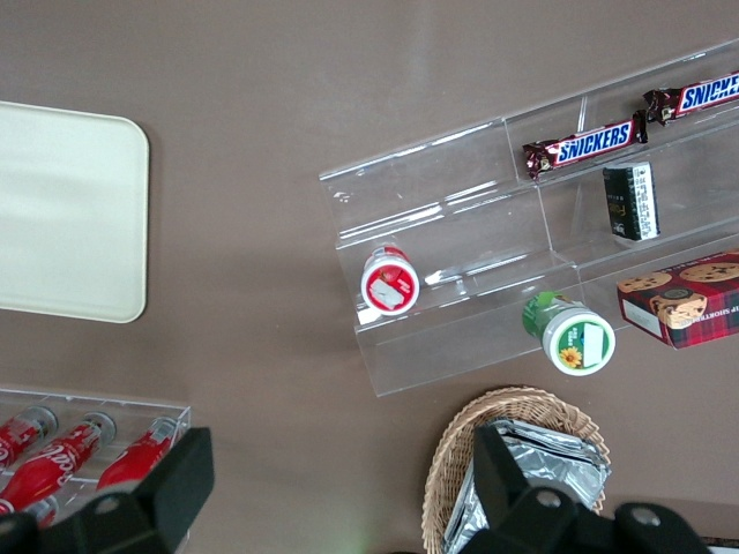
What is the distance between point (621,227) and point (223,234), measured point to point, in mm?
451

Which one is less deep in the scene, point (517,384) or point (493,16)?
point (493,16)

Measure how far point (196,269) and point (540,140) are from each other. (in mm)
448

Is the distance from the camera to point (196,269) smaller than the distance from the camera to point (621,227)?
no

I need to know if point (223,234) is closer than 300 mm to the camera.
no

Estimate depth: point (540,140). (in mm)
538

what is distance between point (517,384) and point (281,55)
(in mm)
503

